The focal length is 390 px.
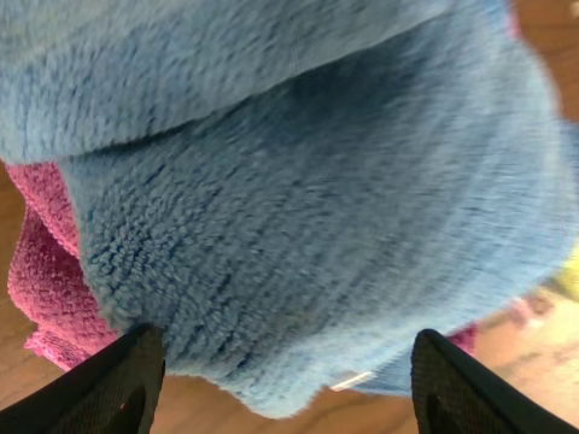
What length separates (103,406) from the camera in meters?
0.067

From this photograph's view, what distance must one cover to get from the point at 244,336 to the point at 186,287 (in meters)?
0.022

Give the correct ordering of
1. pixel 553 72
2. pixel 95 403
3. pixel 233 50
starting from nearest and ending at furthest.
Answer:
pixel 95 403 < pixel 233 50 < pixel 553 72

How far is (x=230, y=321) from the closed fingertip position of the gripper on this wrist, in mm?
22

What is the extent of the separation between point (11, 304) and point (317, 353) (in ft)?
0.460

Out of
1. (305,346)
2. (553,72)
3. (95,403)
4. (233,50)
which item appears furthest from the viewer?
(553,72)

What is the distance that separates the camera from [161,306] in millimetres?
105

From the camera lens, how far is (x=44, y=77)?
0.344 feet

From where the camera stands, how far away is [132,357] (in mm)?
77

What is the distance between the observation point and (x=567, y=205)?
13.4 centimetres

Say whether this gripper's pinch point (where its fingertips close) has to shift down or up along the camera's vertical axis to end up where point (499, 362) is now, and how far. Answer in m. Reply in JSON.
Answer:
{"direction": "down", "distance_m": 0.053}

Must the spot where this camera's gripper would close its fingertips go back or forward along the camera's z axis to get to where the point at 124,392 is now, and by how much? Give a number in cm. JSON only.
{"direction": "back", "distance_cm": 2.0}

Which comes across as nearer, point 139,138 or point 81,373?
point 81,373

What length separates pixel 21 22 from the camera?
4.54 inches

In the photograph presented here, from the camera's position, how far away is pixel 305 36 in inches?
3.84

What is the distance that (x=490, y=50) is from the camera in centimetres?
12.4

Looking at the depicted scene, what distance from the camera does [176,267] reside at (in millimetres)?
106

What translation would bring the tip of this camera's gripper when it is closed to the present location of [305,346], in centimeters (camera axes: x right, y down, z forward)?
(0.6, 0.5, 2.3)

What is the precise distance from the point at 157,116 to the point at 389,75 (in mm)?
66

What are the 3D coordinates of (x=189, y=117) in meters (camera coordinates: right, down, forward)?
(-0.027, -0.027, 0.105)

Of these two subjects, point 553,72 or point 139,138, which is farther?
point 553,72

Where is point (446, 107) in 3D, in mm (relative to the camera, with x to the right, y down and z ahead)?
(47, -33, 117)

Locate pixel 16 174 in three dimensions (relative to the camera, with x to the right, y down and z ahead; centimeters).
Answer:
(-10.3, -1.6, 14.6)

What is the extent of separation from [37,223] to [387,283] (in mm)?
142

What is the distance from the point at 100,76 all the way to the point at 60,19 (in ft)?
0.088

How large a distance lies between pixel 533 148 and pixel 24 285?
0.189 m

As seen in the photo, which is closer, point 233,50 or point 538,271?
point 233,50
